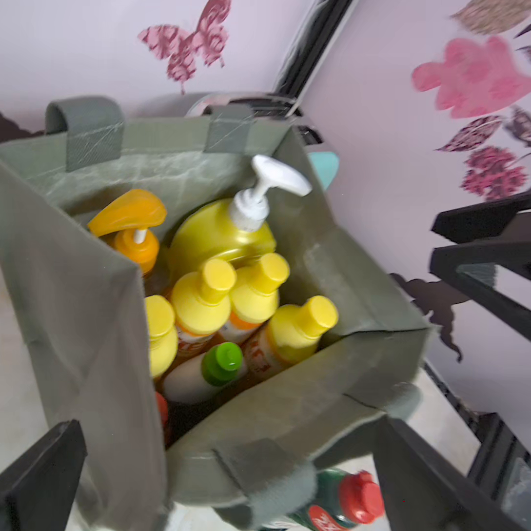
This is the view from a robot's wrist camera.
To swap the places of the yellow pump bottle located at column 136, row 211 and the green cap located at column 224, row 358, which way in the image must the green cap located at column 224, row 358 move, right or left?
Left
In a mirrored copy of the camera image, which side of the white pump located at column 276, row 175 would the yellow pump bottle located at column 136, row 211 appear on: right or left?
Right
